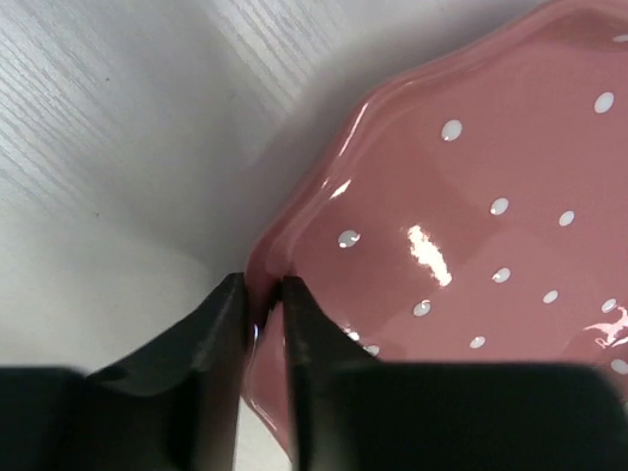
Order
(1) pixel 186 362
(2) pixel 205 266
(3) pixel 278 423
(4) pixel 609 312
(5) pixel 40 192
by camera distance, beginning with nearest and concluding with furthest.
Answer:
(1) pixel 186 362
(5) pixel 40 192
(2) pixel 205 266
(3) pixel 278 423
(4) pixel 609 312

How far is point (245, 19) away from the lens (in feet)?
0.378

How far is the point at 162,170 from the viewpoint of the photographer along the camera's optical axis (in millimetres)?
128

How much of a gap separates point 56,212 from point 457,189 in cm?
11.7

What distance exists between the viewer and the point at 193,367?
0.249ft

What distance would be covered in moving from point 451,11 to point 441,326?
0.107 metres

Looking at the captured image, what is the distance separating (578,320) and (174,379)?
0.181m

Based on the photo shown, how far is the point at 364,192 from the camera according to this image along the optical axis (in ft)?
0.456

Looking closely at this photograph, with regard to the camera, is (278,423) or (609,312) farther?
(609,312)

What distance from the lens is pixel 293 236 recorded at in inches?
5.49

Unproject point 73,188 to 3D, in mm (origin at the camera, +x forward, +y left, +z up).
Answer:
(123, 66, 13)

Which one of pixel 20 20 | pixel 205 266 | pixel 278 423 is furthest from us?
pixel 278 423

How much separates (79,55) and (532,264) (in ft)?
0.520

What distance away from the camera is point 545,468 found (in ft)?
0.102

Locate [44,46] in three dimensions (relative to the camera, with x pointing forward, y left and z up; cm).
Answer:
(10.5, 6.3, 4.5)

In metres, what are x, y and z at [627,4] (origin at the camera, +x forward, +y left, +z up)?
(0.124, -0.080, 0.059)

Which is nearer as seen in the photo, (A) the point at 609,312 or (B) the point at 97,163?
(B) the point at 97,163

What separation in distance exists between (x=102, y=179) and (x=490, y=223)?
0.121 m

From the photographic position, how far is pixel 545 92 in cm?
13.7

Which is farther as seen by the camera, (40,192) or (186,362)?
(40,192)

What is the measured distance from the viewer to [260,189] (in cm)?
14.0

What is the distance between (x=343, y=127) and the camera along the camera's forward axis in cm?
13.0

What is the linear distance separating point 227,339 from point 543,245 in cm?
12.3
